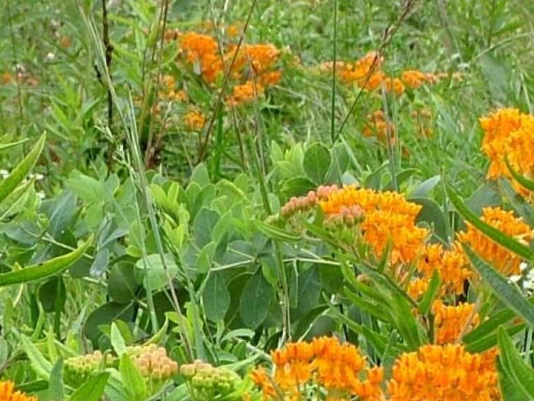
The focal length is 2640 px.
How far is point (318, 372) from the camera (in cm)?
97.6
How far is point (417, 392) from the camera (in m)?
0.960
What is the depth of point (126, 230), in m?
1.781
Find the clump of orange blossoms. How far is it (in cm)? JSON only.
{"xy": [384, 235], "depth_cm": 115.9}
